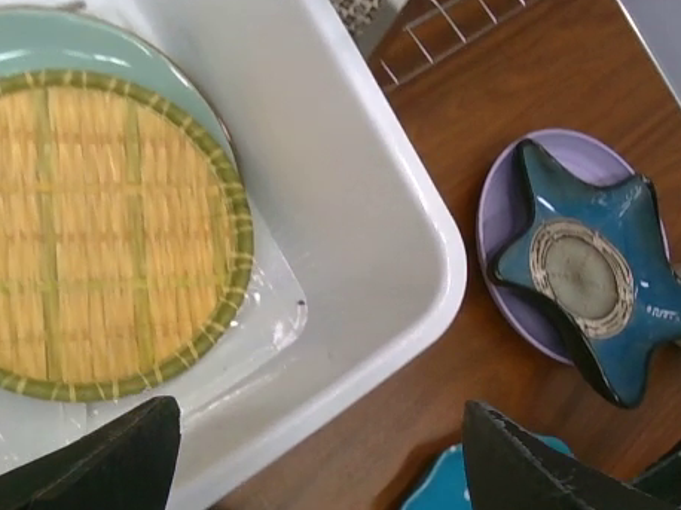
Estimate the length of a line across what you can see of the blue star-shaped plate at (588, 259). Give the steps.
True size ≈ 18.2 cm
Edge pixels: (516, 170), (673, 339)
Apparent size = √((673 - 516)² + (339 - 170)²) = 231 px
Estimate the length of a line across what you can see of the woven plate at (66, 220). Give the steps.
True size ≈ 18.0 cm
Edge pixels: (66, 72), (66, 400)
Apparent size = 400 - 72 = 328 px
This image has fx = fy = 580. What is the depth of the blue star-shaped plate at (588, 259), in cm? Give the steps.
Distance = focal length · true size / apparent size = 580 · 18.2 / 231 = 45.7 cm
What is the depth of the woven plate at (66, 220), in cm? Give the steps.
Distance = focal length · true size / apparent size = 580 · 18.0 / 328 = 31.8 cm
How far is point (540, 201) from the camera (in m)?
0.462
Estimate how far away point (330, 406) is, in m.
0.229
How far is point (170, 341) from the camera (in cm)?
32.4
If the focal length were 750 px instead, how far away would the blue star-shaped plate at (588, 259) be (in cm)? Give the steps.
Distance = focal length · true size / apparent size = 750 · 18.2 / 231 = 59.1 cm
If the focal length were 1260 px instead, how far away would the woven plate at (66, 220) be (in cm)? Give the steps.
Distance = focal length · true size / apparent size = 1260 · 18.0 / 328 = 69.1 cm
